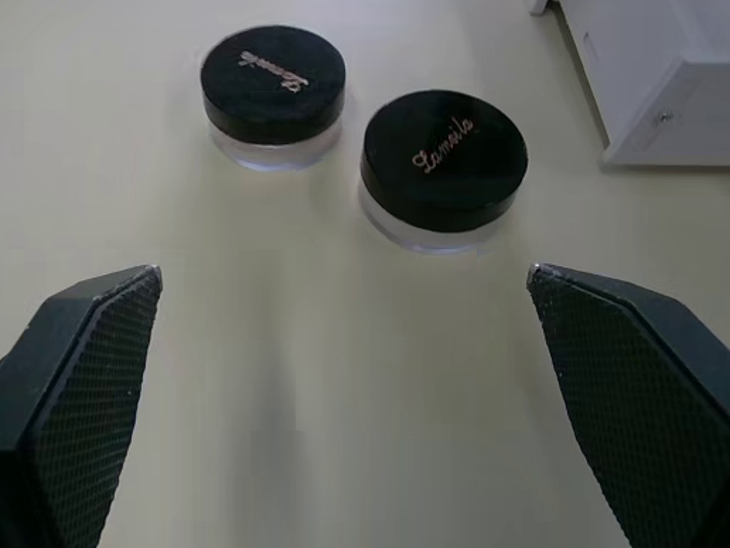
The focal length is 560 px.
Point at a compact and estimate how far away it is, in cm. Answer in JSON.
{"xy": [275, 78], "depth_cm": 19.9}
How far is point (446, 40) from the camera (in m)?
0.242
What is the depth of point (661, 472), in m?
0.066
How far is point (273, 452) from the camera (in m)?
0.149
